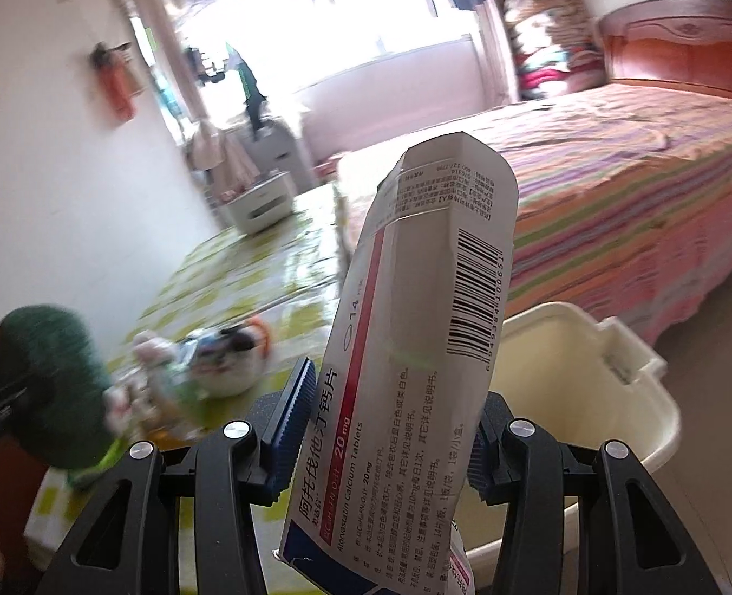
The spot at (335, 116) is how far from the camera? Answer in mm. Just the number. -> 2477
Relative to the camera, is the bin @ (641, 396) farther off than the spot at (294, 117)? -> No.
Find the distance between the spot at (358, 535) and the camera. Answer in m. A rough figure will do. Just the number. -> 0.08
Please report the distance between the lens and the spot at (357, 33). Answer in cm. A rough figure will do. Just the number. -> 215
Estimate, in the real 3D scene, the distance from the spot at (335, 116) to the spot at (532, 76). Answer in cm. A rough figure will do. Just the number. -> 167
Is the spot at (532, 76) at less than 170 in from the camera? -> Yes.
